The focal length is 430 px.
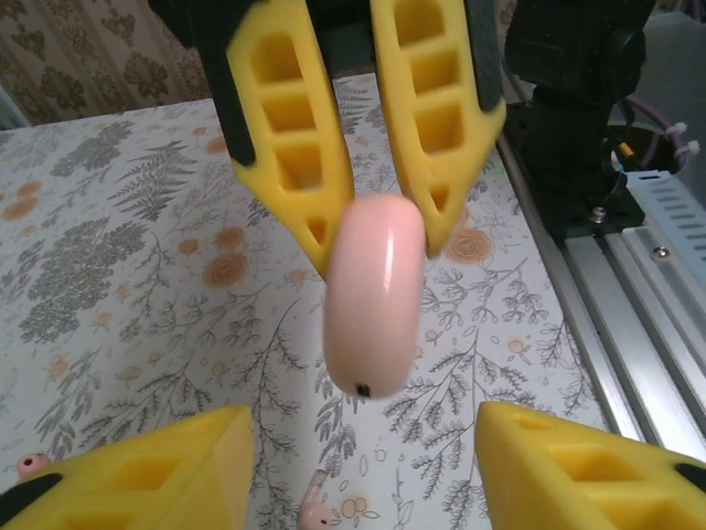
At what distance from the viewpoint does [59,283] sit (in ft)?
1.277

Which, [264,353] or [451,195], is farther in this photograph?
[264,353]

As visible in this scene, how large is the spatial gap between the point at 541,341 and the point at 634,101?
295 millimetres

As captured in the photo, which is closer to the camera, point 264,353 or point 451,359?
point 451,359

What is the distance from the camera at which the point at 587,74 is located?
290 mm

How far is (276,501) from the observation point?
236 millimetres

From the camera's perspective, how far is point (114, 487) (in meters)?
0.065

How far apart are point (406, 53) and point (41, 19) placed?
743 mm

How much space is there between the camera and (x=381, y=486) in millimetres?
233

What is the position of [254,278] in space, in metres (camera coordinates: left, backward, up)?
(0.085, -0.355, -0.011)

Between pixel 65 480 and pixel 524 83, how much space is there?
0.549 m

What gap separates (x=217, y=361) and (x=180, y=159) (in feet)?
0.985

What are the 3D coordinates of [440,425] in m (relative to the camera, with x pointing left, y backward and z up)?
(-0.049, -0.251, -0.094)

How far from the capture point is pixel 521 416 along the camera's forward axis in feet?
0.258

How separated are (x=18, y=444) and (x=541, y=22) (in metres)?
0.456

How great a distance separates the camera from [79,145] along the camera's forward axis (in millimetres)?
576

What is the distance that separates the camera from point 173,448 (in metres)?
0.070

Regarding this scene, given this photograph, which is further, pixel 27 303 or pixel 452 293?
pixel 27 303

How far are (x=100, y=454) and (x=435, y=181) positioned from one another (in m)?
0.083

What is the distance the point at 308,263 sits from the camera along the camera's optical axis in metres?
0.357

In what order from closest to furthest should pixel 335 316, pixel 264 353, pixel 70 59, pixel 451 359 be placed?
pixel 335 316, pixel 451 359, pixel 264 353, pixel 70 59

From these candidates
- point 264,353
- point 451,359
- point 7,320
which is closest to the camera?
point 451,359

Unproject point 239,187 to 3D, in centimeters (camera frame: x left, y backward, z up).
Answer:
(12.2, -45.0, 8.2)
